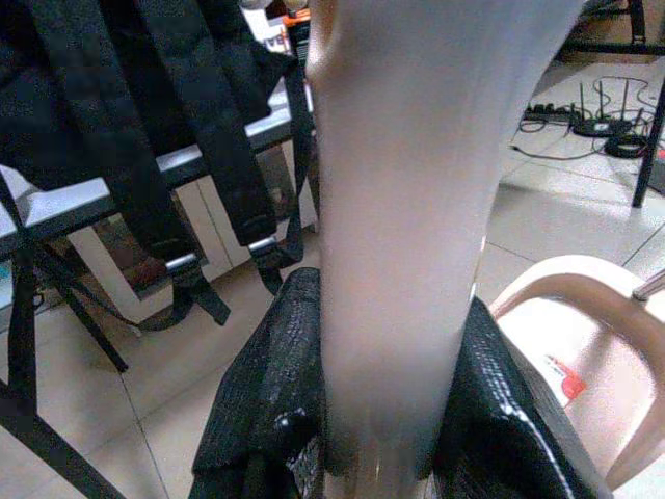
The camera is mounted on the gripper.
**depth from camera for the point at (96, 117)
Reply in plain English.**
The camera sees the point at (96, 117) at a depth of 12 inches.

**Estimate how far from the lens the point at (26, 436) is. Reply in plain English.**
From where the picture was taken, the point at (26, 436) is about 20 inches away.

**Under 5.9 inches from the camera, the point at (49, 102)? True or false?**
False

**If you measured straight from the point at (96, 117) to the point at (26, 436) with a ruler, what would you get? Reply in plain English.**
As the crow flies, the point at (96, 117) to the point at (26, 436) is 17 inches.

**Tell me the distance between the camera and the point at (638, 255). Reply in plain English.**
From the lens, the point at (638, 255) is about 42 inches away.

